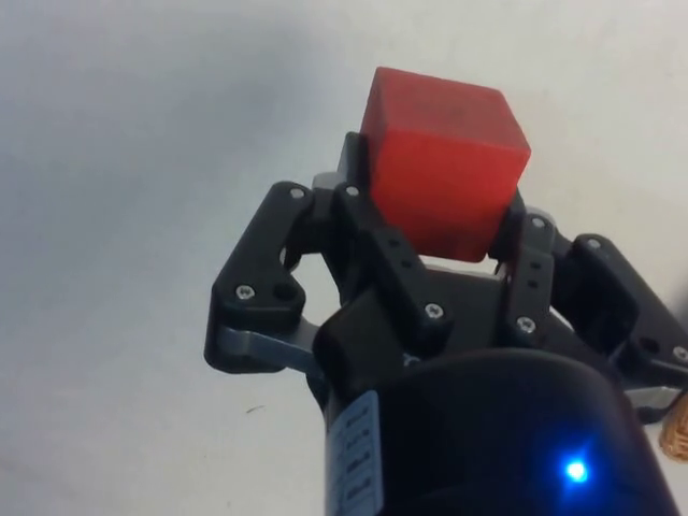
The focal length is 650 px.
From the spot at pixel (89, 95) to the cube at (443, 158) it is 9.5 inches.
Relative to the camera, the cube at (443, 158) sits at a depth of 7.3 inches.
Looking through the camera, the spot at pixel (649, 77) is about 15.0 inches away.
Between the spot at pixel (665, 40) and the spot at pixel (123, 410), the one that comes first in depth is the spot at pixel (665, 40).
